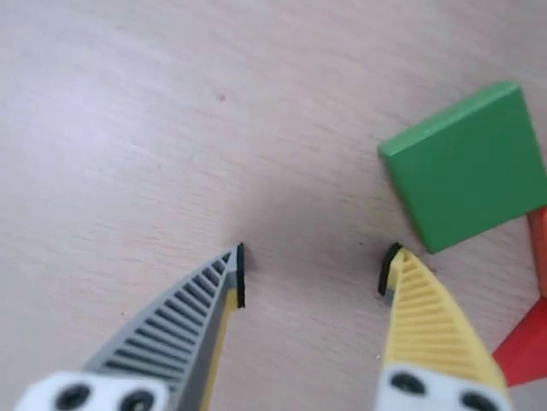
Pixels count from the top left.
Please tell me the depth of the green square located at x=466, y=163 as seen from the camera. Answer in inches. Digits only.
4.0
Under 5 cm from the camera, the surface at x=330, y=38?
No.
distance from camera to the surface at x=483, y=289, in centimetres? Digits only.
12.7
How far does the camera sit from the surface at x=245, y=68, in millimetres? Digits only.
99
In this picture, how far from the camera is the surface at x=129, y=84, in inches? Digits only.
4.0
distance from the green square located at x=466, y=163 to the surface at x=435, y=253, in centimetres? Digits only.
2.8
